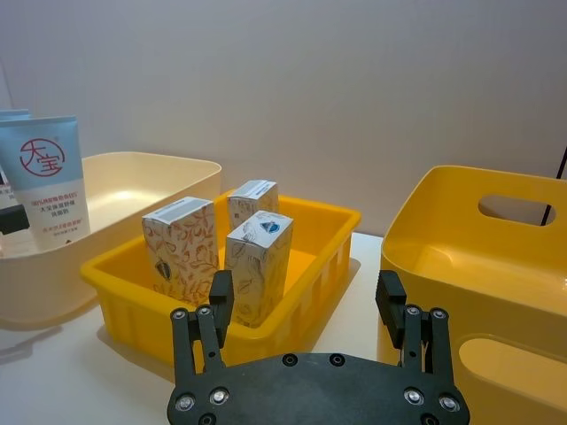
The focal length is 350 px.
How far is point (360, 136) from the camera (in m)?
0.476
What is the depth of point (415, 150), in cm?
45.5
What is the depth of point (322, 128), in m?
0.492
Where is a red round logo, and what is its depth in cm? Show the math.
Location: (42, 157)
Endpoints: (42, 138), (42, 176)
Size in the image = 176 - 138 = 38 px
Physical size ≈ 3.8 cm
Distance = focal length · physical size / size in the image = 350 · 3.8 / 38 = 35.0 cm
